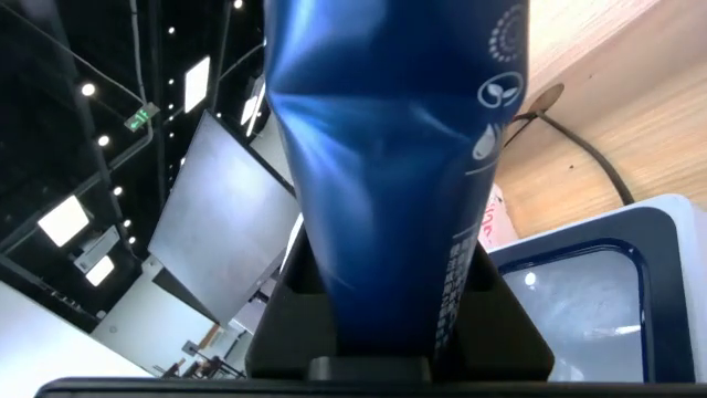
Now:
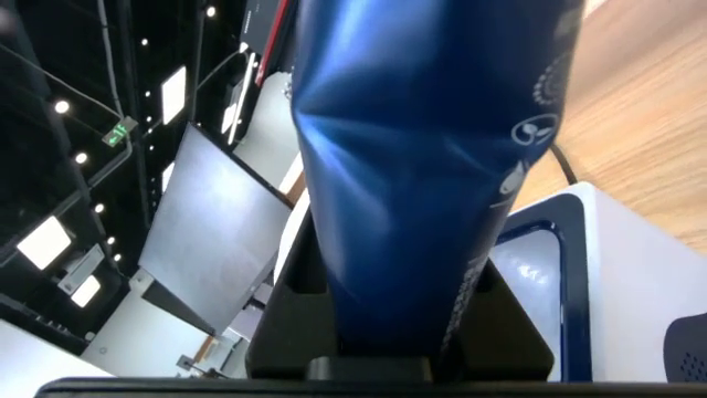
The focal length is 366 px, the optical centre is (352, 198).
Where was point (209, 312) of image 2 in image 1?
[215, 303]
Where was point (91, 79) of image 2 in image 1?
[118, 64]
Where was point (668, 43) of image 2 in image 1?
out of view
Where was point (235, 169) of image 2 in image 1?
[249, 161]
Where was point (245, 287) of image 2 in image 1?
[252, 282]
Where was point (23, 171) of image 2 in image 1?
[48, 150]
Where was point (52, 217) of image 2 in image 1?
[72, 196]
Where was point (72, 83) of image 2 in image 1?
[99, 67]
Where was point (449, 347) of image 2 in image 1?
on the gripper
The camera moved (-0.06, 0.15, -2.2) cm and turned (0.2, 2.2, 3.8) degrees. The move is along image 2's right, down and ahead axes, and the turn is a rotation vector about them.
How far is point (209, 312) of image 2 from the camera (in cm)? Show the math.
In image 1: (215, 303)
Lens distortion: small
With the camera's turn undone = (215, 303) rotated by (-0.2, -2.2, -3.8) degrees = (206, 315)
Disparity in x = 206 - 209 = -3 px, too small to triangulate
Estimated depth ≈ 89.0 cm
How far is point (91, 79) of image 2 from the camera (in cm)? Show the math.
In image 1: (118, 64)
Lens distortion: small
With the camera's turn undone = (118, 64) rotated by (-0.2, -2.2, -3.8) degrees = (89, 79)
Disparity in x = 89 - 91 = -2 px, too small to triangulate
Estimated depth ≈ 328.5 cm
